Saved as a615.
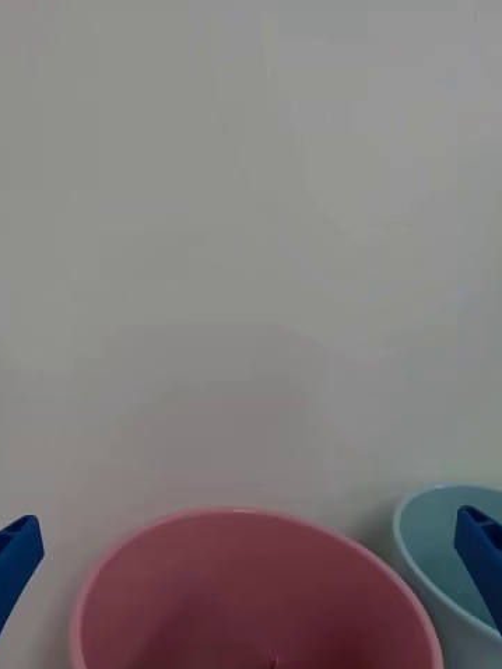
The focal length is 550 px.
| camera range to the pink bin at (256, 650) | 0.326m |
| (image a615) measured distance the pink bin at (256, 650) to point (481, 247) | 0.284m |
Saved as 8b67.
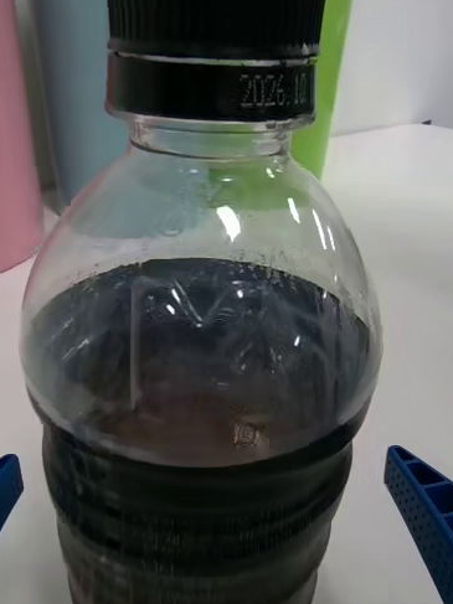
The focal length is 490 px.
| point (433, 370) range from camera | 0.288m |
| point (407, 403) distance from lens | 0.261m |
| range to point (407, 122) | 0.913m |
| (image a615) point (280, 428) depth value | 0.328m |
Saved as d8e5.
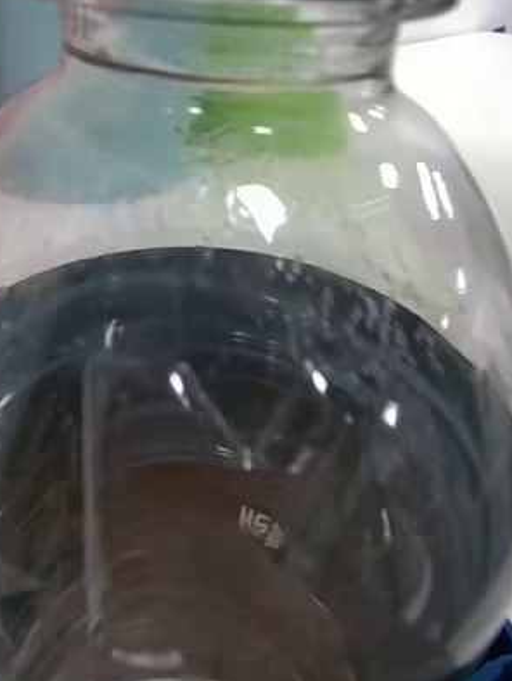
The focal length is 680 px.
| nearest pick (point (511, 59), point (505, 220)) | Point (505, 220) |
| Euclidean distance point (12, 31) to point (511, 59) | 0.611m |
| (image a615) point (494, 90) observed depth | 0.312m |
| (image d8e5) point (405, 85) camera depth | 0.666m |
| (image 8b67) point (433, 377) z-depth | 0.282m |
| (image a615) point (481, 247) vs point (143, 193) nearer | Point (143, 193) |
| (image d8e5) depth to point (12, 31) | 0.360m |
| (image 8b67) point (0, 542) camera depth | 0.178m |
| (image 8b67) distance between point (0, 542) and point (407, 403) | 0.204m |
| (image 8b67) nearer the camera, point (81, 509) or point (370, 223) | Point (81, 509) |
